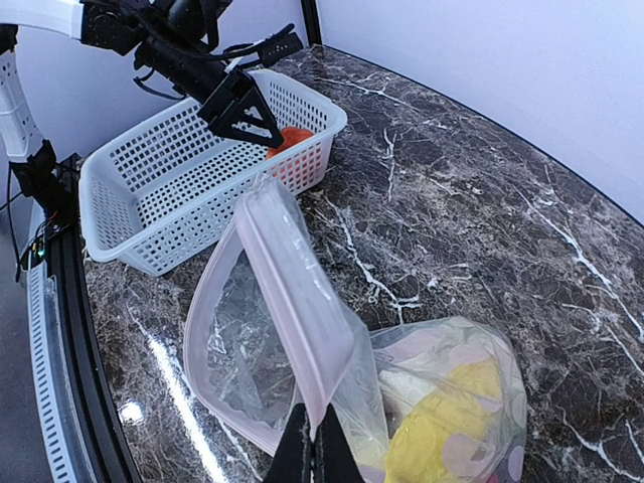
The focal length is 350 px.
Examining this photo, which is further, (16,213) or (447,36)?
(16,213)

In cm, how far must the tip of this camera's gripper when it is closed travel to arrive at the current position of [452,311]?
28.5

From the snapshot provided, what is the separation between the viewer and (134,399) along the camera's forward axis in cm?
32.0

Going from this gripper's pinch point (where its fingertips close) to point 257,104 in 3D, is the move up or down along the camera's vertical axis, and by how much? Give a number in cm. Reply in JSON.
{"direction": "up", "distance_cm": 20.1}

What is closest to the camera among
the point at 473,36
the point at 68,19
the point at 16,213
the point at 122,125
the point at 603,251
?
the point at 68,19

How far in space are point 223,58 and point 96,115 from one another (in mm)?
565

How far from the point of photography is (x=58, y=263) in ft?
1.544

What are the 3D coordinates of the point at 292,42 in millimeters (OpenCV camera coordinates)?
(-23, -227, 349)

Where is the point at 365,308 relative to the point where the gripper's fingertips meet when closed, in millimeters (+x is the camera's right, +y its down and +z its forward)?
(56, 18, 263)

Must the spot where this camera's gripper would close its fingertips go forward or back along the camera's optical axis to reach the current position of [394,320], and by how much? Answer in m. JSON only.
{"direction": "forward", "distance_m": 0.249}

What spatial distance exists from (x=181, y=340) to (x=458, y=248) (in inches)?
13.32

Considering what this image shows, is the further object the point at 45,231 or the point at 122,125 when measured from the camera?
the point at 122,125

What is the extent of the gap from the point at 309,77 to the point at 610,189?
0.633m

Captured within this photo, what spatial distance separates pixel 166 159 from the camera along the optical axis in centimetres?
52.5

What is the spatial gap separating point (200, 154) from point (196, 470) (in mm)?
469

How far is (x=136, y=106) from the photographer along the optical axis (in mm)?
734

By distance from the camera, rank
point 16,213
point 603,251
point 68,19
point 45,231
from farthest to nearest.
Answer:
point 16,213 → point 45,231 → point 603,251 → point 68,19

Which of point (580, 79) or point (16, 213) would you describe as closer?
point (580, 79)

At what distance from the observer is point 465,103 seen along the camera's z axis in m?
0.591

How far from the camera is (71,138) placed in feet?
2.219

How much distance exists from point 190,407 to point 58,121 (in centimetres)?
73.3

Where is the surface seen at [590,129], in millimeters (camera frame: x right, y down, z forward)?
(423, -172, 387)

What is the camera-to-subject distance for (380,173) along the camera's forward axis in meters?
0.479

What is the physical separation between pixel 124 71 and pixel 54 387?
0.684 m

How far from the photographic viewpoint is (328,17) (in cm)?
78.8

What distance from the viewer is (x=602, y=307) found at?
11.78 inches

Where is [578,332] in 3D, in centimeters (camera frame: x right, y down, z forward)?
(29.0, 9.9, 29.1)
